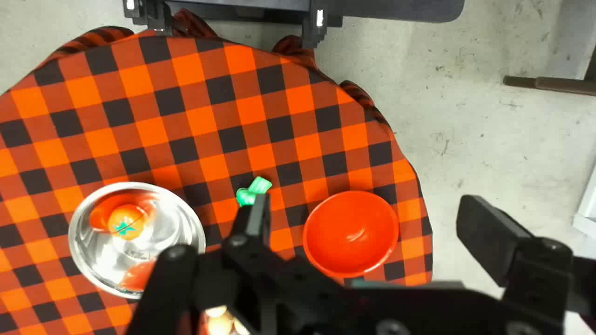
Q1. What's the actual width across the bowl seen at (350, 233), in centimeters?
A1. Edge to edge, the bowl seen at (350, 233) spans 15.9 cm.

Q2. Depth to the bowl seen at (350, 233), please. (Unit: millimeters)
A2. The bowl seen at (350, 233) has a depth from the camera of 601 mm.

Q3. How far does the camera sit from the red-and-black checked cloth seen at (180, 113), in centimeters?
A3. The distance from the camera to the red-and-black checked cloth seen at (180, 113) is 54.1 cm.

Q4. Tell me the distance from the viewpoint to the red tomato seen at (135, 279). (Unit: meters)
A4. The camera sees the red tomato seen at (135, 279) at a depth of 0.578 m.

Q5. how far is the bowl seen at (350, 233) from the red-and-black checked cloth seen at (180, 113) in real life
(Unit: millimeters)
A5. Going straight from the red-and-black checked cloth seen at (180, 113) to the bowl seen at (350, 233) covers 349 mm.

